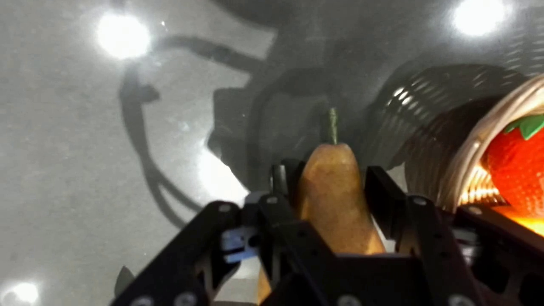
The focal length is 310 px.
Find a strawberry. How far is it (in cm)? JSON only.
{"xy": [519, 170], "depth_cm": 14.3}
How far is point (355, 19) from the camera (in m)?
0.159
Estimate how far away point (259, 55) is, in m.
0.162
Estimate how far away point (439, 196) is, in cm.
16.7
